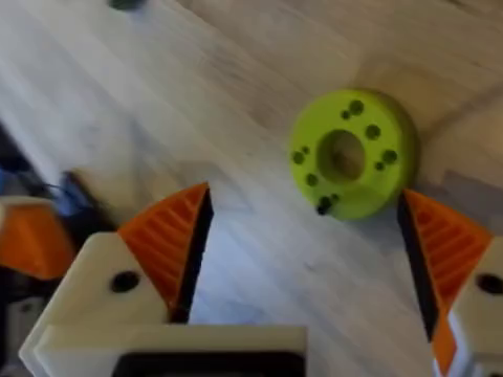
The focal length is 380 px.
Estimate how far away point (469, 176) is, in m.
0.23
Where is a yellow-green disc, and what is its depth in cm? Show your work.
Location: (359, 113)
Edges: (303, 193), (402, 109)
Size in the image = √((402 - 303)² + (193 - 109)²) = 130 px
Physical size ≈ 8.9 cm
Depth = focal length × physical size / size in the image = 380 × 8.9 / 130 = 26.0 cm
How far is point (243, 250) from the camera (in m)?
0.35
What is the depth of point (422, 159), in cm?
24.1
